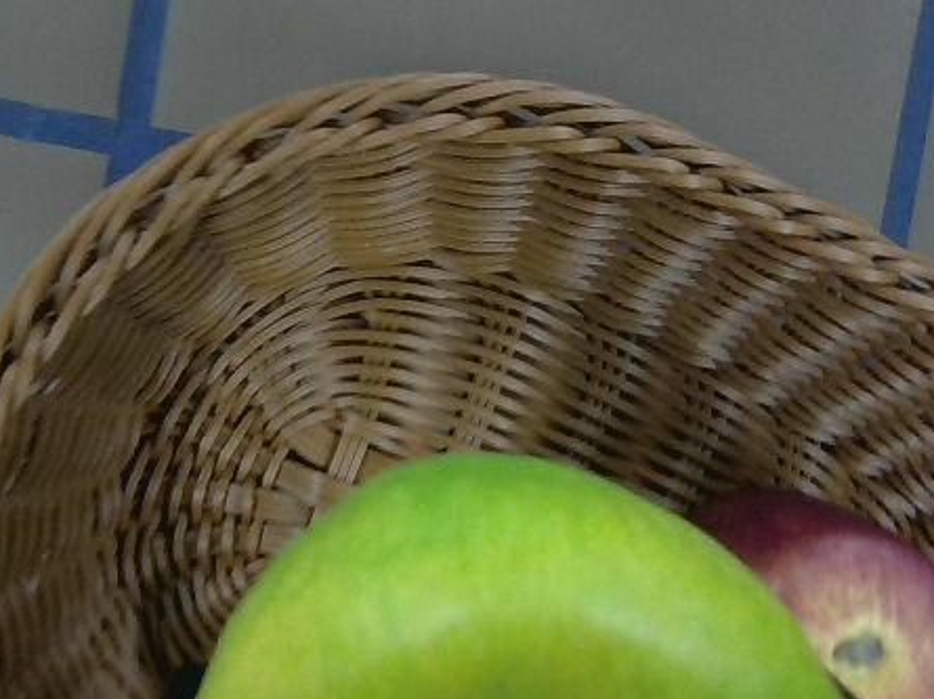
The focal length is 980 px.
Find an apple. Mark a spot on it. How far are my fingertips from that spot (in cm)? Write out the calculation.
Where the fingertips would meet: at (491, 687), depth ~ 16.0 cm
Apple: at (496, 649), depth ~ 12.1 cm
Ahead = object depth - fingertip depth = 12.1 - 16.0 = -3.9 cm
Right of the fingertips ~ -0.2 cm
Down from the fingertips ~ -1.9 cm
Distance = sqrt(ahead**2 + right**2 + down**2) = sqrt((-3.9)**2 + (-0.2)**2 + (-1.9)**2) = 4.3 cm
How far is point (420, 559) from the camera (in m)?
0.13
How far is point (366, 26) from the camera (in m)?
0.28
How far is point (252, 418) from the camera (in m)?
0.27
